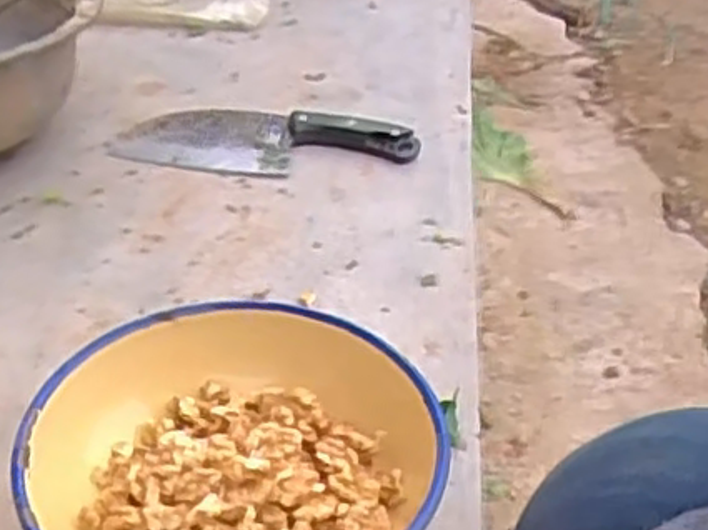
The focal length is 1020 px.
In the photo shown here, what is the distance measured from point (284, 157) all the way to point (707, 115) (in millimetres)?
1057

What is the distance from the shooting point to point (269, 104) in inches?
35.91

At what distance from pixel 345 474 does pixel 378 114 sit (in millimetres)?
461

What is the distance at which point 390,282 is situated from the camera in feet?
2.317

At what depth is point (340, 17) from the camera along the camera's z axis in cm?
108.9

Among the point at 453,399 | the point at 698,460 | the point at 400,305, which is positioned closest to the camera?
the point at 698,460

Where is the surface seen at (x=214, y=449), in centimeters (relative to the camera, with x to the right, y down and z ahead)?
(-6.5, 8.5, 46.5)

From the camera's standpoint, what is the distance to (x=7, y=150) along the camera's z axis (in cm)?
77.4

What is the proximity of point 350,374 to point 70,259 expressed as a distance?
0.264 metres

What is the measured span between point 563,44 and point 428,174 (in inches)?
42.87

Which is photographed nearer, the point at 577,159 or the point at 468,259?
the point at 468,259

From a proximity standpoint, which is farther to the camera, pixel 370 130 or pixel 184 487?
pixel 370 130

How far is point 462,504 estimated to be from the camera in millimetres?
540

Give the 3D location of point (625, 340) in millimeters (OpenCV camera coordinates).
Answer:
(294, 83, 1121)

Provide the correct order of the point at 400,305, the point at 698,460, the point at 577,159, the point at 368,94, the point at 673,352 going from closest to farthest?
the point at 698,460, the point at 400,305, the point at 368,94, the point at 673,352, the point at 577,159

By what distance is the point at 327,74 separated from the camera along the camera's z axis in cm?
97.5

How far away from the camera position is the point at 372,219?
771mm

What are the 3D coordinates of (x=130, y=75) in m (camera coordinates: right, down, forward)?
(-0.205, -0.173, 0.941)

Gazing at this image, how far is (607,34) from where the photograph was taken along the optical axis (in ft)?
6.211

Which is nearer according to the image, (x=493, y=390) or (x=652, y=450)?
(x=652, y=450)

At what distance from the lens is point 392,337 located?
0.661 metres

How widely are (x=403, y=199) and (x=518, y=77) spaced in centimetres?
95.7

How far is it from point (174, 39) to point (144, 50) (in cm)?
4.0
